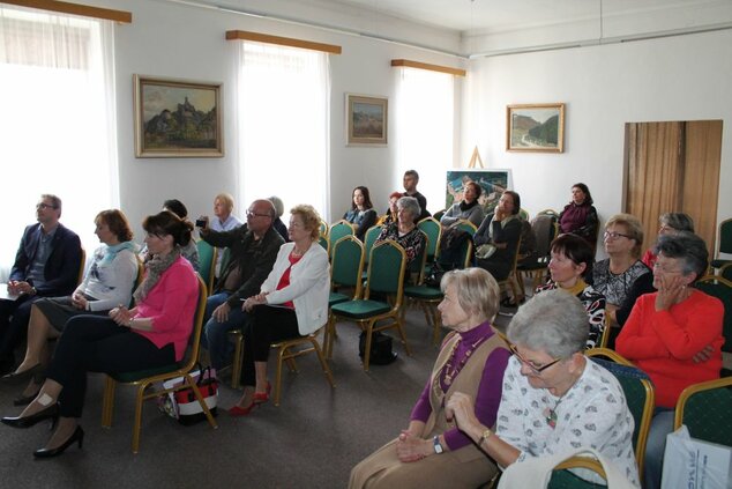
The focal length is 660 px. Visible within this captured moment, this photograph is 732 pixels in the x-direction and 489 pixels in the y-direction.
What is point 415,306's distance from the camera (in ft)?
22.6

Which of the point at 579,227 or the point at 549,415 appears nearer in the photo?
the point at 549,415

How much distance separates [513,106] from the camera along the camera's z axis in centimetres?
970

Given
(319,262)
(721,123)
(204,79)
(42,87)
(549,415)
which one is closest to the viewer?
(549,415)

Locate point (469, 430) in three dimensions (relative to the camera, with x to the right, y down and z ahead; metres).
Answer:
(0.33, 0.60, 2.12)

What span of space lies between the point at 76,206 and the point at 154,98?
1285mm

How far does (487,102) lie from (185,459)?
7.81 metres

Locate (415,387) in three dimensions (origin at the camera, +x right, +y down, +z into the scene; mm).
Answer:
(339, 990, 4570)

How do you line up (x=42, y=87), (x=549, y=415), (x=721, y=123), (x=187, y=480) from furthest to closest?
(x=721, y=123) > (x=42, y=87) > (x=187, y=480) > (x=549, y=415)

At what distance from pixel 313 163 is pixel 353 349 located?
10.6 feet

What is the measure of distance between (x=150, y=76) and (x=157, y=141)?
0.62 m

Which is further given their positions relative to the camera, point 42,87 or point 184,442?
point 42,87

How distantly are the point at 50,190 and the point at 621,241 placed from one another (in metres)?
4.72

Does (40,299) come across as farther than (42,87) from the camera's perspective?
No

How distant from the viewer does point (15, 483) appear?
324 cm

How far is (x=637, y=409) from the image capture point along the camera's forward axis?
7.34 ft

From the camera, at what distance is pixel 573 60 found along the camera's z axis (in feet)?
29.7

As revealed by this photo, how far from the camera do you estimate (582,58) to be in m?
8.95

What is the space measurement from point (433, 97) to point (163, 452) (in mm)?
7329

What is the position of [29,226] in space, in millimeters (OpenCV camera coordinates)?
(-2585, -142, 5078)

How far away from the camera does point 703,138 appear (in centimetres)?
839

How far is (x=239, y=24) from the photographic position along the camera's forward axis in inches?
278

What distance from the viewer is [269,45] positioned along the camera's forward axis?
7.34 metres
